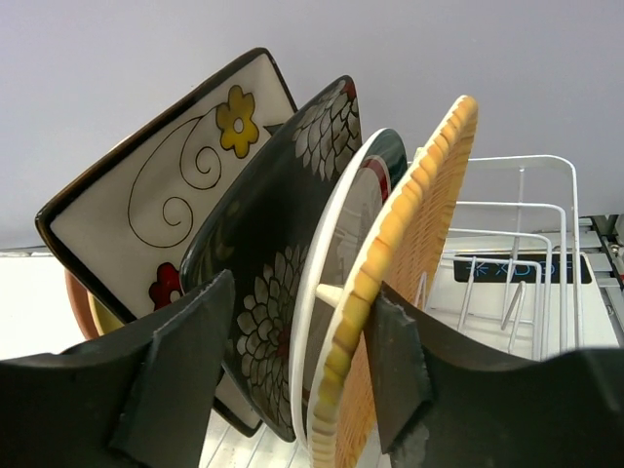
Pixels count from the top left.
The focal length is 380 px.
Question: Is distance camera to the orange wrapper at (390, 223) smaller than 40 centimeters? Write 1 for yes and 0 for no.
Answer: No orange wrapper in view

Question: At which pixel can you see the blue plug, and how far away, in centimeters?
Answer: Can't see any blue plug

